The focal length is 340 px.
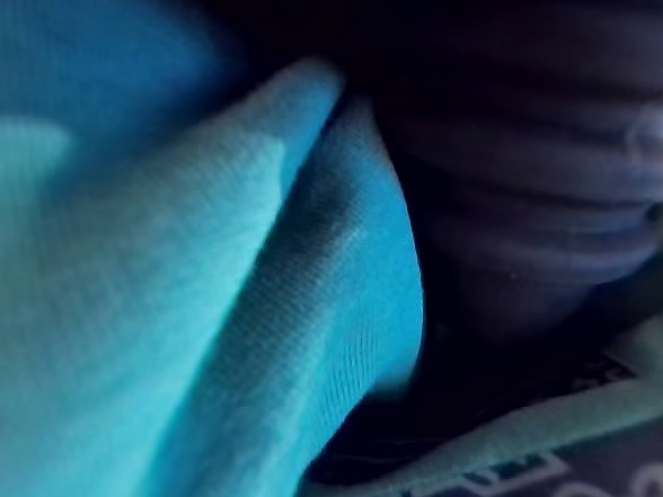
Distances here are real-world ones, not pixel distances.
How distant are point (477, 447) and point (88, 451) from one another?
5.7cm

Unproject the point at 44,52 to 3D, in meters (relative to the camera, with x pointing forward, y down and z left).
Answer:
(0.036, -0.020, 0.029)

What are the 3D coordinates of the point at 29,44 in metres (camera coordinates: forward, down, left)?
(0.035, -0.020, 0.030)

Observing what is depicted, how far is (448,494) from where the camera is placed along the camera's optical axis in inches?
2.37

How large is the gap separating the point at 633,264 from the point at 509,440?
3.7 cm

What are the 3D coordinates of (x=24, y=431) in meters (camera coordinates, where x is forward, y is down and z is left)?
(0.032, 0.016, 0.028)

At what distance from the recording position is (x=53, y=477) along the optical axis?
0.035 metres

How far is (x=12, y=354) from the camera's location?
1.24 inches

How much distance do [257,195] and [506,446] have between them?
5.9 cm

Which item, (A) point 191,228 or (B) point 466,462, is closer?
(A) point 191,228

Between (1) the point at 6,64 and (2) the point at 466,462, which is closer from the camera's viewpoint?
(1) the point at 6,64

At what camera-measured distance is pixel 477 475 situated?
0.056 metres

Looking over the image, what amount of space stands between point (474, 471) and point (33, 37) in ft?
0.271

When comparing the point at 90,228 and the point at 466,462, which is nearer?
the point at 90,228

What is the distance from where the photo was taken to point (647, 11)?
44 millimetres

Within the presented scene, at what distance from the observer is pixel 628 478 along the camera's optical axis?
0.057m

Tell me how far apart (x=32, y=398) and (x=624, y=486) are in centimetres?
8.8

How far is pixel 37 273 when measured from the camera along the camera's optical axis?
1.35 inches

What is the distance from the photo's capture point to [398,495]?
0.203ft

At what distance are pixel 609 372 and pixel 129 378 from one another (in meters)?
0.078

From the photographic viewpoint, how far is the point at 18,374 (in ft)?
0.104
